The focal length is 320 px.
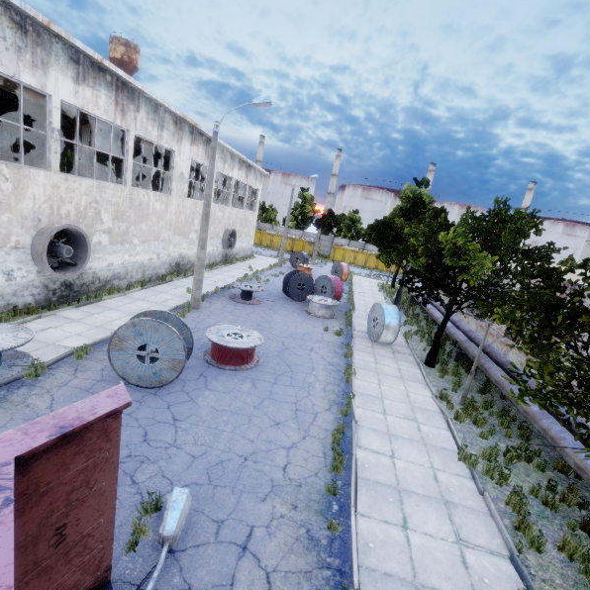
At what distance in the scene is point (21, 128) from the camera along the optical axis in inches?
428

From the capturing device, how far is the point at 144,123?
16.3 meters

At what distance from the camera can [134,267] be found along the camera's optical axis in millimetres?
17971

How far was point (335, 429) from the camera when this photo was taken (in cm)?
829

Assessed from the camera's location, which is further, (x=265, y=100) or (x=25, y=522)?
(x=265, y=100)

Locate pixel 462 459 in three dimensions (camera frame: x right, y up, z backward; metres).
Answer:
(4.50, -4.42, -8.41)

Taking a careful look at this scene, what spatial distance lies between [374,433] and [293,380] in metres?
3.27

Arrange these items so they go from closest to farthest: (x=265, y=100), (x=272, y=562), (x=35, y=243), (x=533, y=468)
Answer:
(x=272, y=562) < (x=533, y=468) < (x=35, y=243) < (x=265, y=100)

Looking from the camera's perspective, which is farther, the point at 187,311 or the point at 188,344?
the point at 187,311

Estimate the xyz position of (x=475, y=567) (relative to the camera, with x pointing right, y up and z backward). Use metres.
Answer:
(3.24, -4.89, -5.62)

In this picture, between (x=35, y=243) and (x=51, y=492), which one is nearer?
(x=51, y=492)

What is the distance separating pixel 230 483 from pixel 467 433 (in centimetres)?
752

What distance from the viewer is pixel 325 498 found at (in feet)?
21.3

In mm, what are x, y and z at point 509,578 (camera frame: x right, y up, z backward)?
(3791, -5014, -5530)

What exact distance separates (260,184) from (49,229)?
27458 millimetres

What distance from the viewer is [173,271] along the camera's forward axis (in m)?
22.2

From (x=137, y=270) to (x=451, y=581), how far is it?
1855cm

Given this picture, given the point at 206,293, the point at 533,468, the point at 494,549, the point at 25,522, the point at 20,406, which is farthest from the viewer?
the point at 206,293

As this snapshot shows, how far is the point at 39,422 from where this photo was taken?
9.59 feet

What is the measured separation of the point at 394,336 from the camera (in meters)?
15.7

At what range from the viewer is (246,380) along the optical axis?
10.5 metres

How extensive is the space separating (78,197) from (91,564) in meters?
13.7

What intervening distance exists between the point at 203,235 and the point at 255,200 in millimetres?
22868
